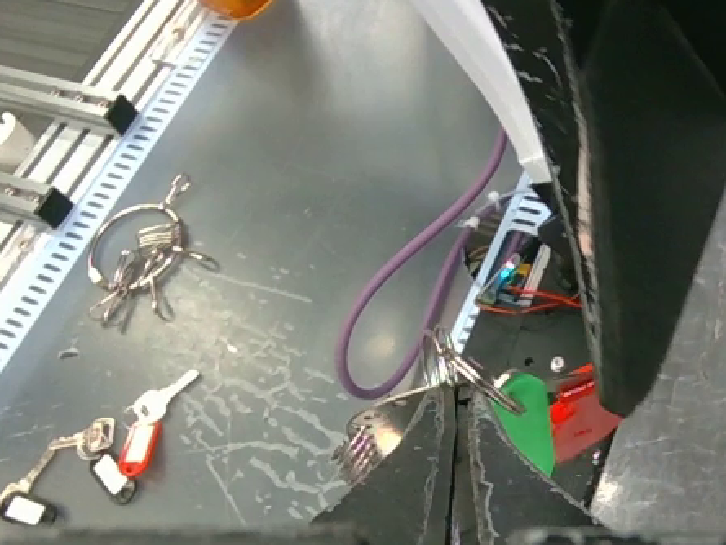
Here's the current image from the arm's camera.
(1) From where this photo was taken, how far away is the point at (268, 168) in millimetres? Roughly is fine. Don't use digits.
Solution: Six hundred twenty-four millimetres
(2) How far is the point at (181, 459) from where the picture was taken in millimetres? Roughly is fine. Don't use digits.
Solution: Five hundred fourteen millimetres
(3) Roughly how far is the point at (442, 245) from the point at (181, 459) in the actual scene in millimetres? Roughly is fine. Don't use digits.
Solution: Two hundred forty-four millimetres
